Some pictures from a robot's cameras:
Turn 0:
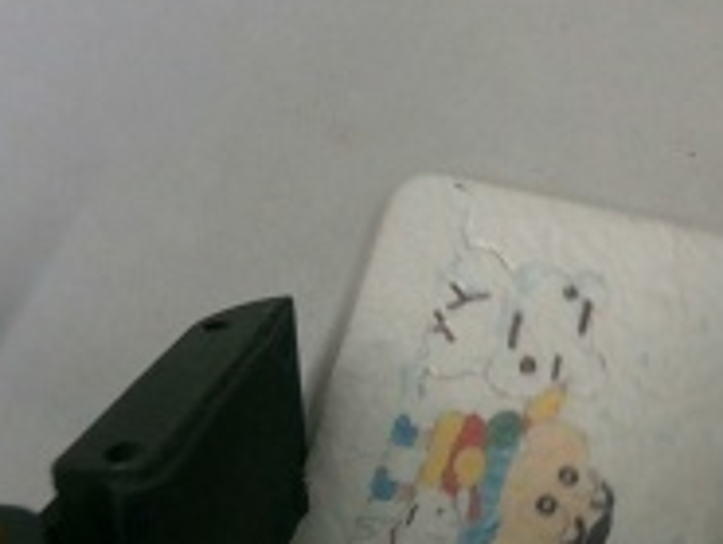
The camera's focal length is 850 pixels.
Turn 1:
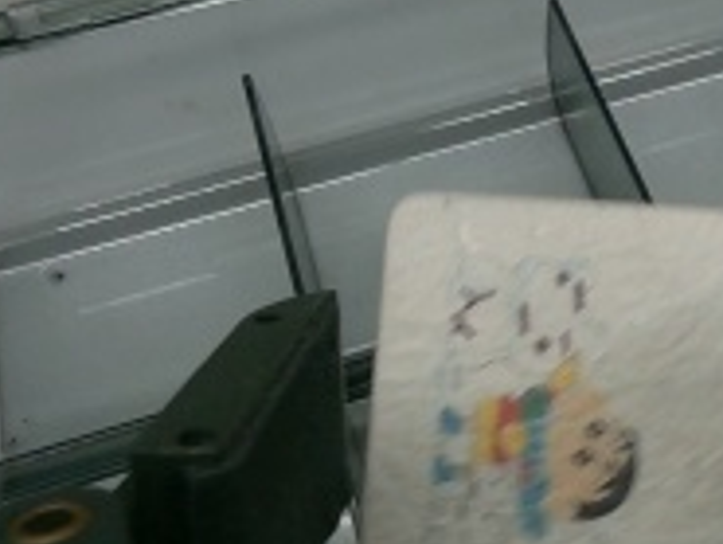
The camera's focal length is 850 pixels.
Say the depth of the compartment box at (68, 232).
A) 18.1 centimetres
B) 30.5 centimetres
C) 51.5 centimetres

A

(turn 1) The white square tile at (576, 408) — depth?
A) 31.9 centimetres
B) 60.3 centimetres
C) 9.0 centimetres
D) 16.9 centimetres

C

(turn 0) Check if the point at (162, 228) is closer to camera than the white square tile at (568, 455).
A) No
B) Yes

A

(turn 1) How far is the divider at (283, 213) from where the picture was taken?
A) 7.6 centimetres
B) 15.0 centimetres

B

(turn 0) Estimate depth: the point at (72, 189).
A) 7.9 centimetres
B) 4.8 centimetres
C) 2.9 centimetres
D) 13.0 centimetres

D

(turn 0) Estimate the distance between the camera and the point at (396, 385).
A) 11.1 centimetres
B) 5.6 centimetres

A

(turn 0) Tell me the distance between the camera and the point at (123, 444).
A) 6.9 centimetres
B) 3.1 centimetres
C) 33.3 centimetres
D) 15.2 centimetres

A

